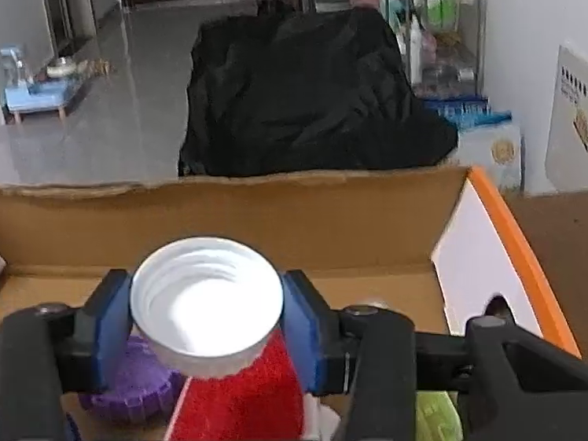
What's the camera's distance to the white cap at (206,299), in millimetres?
127 mm.

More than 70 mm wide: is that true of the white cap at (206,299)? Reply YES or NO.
NO.

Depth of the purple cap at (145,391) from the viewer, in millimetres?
251 mm.

